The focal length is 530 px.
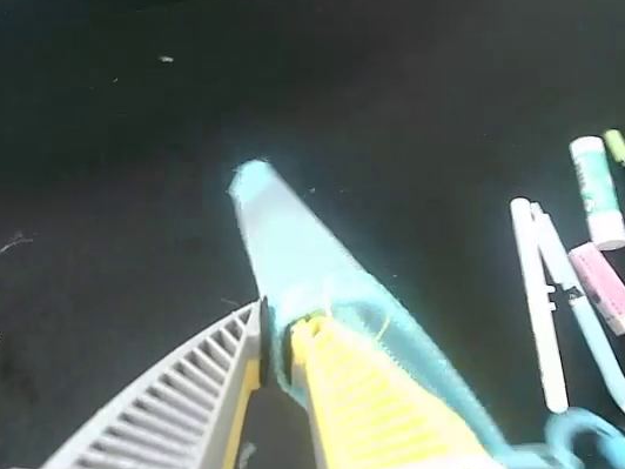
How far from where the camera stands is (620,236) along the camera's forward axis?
1.203 feet

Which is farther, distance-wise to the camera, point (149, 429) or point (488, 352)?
point (488, 352)

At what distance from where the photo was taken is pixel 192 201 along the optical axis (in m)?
0.411

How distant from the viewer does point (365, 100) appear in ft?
1.446

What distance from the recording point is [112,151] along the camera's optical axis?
1.437 ft

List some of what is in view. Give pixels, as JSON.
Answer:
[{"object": "pouch", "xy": [281, 232]}]

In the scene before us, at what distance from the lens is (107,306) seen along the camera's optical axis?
0.378 m

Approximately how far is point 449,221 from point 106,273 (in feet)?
0.824

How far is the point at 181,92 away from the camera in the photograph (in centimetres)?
46.0

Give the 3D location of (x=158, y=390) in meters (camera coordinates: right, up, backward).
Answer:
(-0.028, -0.029, -0.099)

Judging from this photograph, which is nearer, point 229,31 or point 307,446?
point 307,446

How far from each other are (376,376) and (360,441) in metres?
0.020

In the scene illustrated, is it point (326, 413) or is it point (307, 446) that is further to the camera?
point (307, 446)

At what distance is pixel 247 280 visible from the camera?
37.8cm

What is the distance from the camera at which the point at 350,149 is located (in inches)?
16.56

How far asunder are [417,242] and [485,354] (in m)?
0.089

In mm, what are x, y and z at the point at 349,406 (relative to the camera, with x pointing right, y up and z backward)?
(7, -31, -98)

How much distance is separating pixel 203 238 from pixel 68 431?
152 millimetres
